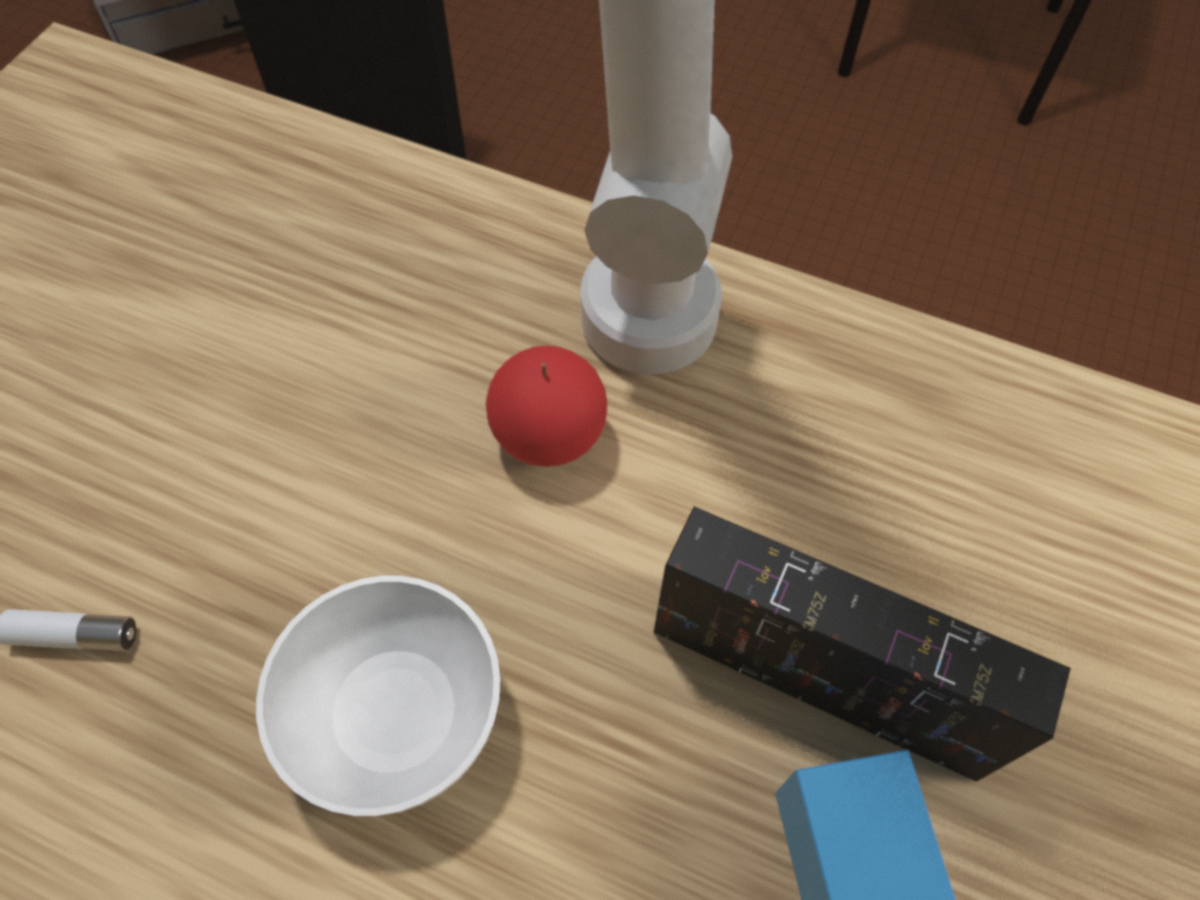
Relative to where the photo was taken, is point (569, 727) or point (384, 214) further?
point (384, 214)

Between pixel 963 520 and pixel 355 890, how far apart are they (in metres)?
0.378

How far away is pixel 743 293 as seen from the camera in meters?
0.642

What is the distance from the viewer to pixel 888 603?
438 millimetres

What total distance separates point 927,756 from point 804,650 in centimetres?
10.1

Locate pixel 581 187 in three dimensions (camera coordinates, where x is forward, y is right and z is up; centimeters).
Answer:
(191.9, -3.6, 51.2)

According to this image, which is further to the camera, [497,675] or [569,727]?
[569,727]

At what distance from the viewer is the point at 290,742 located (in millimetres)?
475

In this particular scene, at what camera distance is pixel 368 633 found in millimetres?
513

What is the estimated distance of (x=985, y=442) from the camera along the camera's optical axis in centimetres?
58.9

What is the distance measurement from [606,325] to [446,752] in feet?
0.845

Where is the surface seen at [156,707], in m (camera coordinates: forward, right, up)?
(0.507, -0.229, -0.133)

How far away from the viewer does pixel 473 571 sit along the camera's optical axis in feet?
1.789

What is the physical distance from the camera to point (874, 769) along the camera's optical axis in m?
0.439

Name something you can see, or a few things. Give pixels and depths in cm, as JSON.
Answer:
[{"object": "box", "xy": [857, 649], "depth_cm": 42.8}, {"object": "battery", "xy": [67, 630], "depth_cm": 50.8}]

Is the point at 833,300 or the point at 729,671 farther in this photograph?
the point at 833,300

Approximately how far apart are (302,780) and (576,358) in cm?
25.6

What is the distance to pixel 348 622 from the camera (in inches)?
19.96
